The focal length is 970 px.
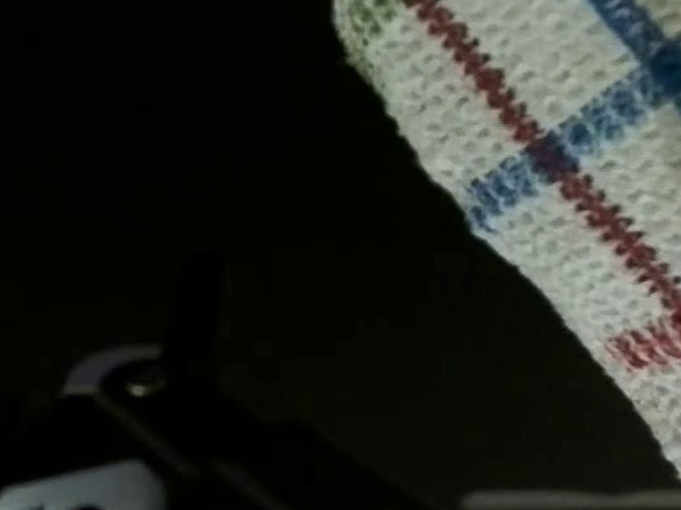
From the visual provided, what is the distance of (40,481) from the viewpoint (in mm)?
109

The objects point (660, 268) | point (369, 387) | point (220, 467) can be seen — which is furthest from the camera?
point (369, 387)

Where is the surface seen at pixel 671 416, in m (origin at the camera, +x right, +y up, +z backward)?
(0.073, -0.036, -0.219)

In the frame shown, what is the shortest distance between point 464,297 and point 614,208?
0.154 ft

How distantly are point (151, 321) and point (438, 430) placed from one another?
0.097 m

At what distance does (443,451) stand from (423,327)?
0.131ft

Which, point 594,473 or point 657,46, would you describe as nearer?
point 657,46

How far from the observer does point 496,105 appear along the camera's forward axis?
202mm

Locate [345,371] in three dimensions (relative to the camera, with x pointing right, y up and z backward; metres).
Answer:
(0.001, -0.032, -0.267)

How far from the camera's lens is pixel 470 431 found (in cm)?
25.4

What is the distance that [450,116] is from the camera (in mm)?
210

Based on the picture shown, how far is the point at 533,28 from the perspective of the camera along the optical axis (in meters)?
0.189

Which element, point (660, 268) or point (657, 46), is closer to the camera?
point (657, 46)

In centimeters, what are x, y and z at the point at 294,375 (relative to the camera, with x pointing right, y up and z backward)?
(-1.3, -3.4, -27.9)

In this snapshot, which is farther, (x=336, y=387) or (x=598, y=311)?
(x=336, y=387)

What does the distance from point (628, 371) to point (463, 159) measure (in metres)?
0.060

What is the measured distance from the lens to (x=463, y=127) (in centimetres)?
20.9

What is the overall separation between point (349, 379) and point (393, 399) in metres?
0.013

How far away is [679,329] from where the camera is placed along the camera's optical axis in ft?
0.678

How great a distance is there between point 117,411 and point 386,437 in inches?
6.60

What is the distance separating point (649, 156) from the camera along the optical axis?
0.192m

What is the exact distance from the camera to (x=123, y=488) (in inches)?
4.46

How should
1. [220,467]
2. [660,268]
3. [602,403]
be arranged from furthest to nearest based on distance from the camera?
[602,403] → [660,268] → [220,467]
